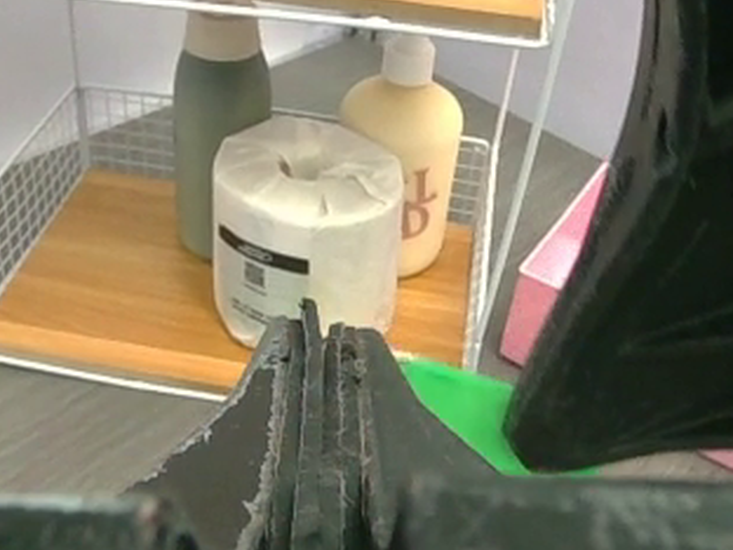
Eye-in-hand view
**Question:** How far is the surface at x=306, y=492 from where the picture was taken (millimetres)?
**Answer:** Roughly 86 mm from the viewpoint.

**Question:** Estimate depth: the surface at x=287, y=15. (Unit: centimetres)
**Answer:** Somewhere near 38.8 cm.

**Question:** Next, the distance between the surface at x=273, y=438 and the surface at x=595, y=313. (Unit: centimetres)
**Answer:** It comes to 7.7 cm.

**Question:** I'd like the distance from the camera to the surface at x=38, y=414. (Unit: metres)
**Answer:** I'd estimate 0.514 m.

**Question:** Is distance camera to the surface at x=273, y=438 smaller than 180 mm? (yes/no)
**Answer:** yes

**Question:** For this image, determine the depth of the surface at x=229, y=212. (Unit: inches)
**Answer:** 19.7 in or so.

